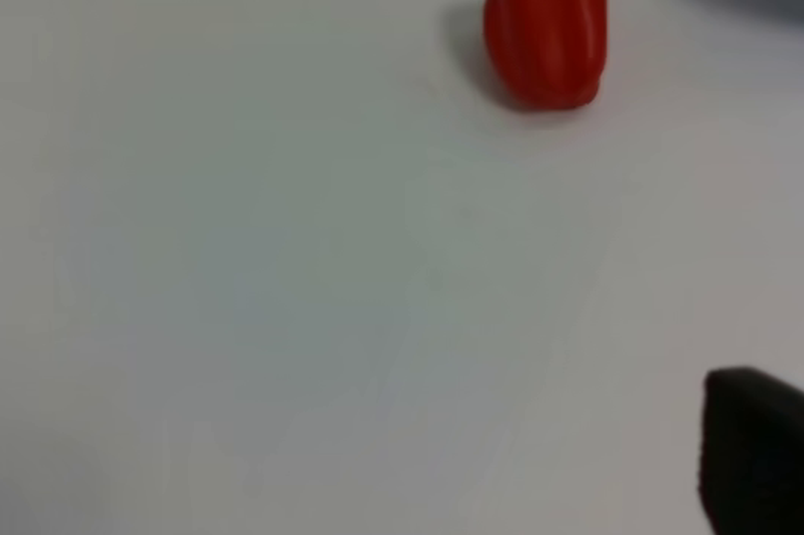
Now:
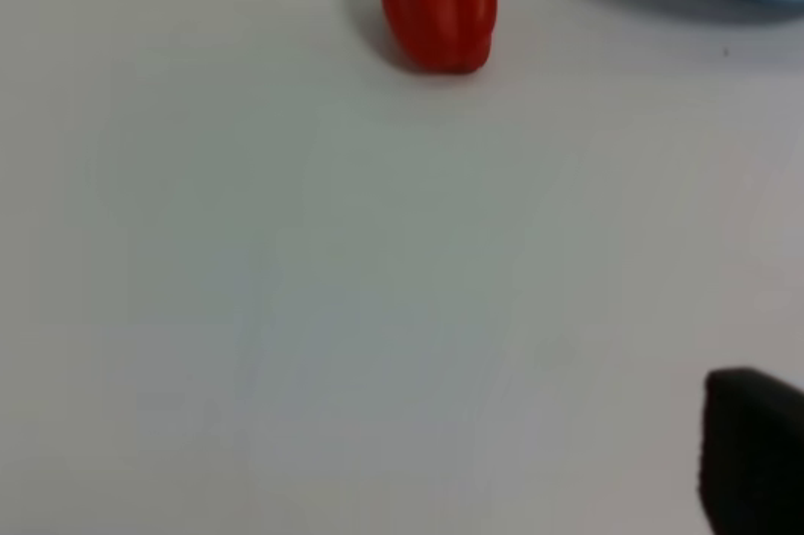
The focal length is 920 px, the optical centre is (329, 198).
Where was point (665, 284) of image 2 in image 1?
[791, 352]
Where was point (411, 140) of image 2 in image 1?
[520, 190]
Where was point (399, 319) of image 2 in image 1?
[517, 399]
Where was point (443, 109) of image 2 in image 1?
[552, 152]
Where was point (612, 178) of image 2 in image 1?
[734, 227]
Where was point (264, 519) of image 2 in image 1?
out of view
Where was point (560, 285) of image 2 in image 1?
[681, 357]
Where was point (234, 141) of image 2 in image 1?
[340, 200]
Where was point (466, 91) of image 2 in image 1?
[575, 129]
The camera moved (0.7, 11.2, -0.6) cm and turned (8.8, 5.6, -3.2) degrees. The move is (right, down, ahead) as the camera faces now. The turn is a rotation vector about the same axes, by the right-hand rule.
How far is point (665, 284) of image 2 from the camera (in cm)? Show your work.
Match in image 1: (791, 352)
Lens distortion: small
With the camera's turn undone = (791, 352) rotated by (-8.8, -5.6, 3.2) degrees = (686, 516)
Parallax in y = 516 - 284 = 232 px
Pixels from centre = 516 - 198 = 318 px
Depth = (focal length * move down - pixels from centre * move ahead) / parallax = (920 * 11.2 - 318 * (-0.6)) / 232 = (10304 - (-190.8)) / 232 = 10494.8 / 232 = 45.2 cm
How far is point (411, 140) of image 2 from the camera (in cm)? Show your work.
Match in image 1: (520, 190)
Lens distortion: small
With the camera's turn undone = (520, 190) rotated by (-8.8, -5.6, 3.2) degrees = (425, 340)
Parallax in y = 340 - 140 = 200 px
Pixels from centre = 340 - 198 = 142 px
Depth = (focal length * move down - pixels from centre * move ahead) / parallax = (920 * 11.2 - 142 * (-0.6)) / 200 = (10304 - (-85.2)) / 200 = 10389.2 / 200 = 51.9 cm
